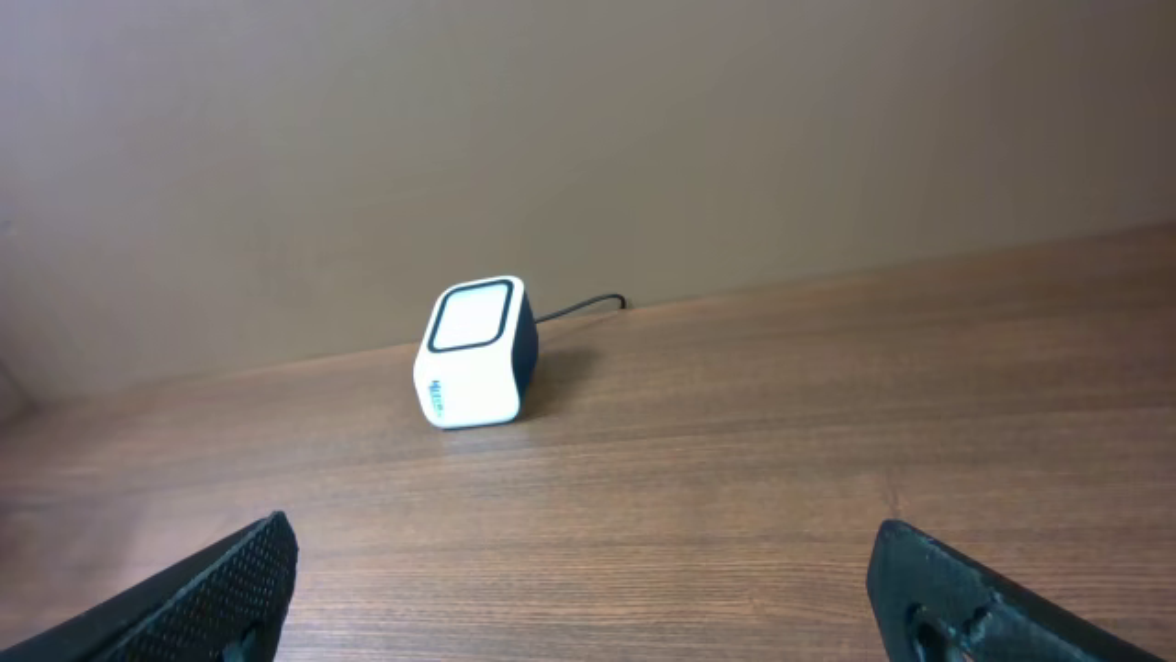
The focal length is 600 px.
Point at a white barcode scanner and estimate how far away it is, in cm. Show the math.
Pixel: (480, 346)
Opposite edges: (415, 359), (538, 345)
Size in pixels = sqrt((538 - 415)^2 + (359 - 345)^2) = 124 px
True size ≈ 10.6 cm
Distance = focal length * true size / size in pixels = 600 * 10.6 / 124 = 51.3 cm
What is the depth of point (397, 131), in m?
0.591
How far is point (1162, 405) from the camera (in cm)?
33.9
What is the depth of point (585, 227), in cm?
60.7
